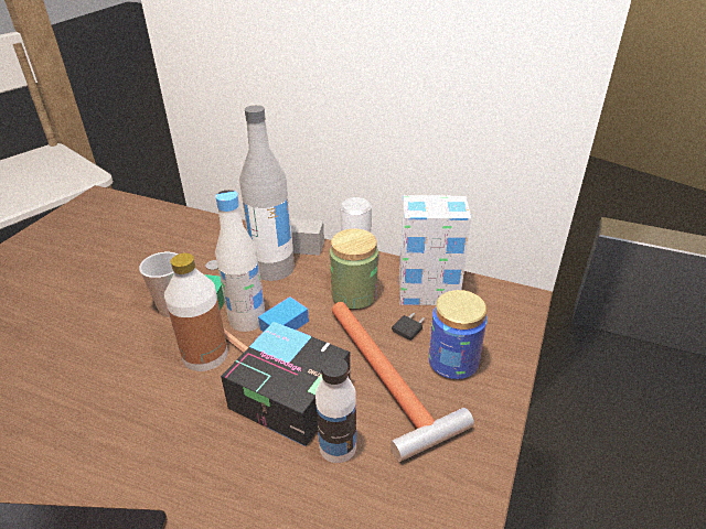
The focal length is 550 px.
[request] How far does the hammer located at column 403, row 396 lie from the point of view of this shot, in m? Return JSON.
[reply] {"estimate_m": 0.743}
[request] How far off is the hammer located at column 403, row 396 from pixel column 154, row 313, in m? Return JSON.
[reply] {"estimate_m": 0.442}
[request] please estimate depth for the jar located at column 354, row 268
Give it in m. Return JSON.
[reply] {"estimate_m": 0.861}
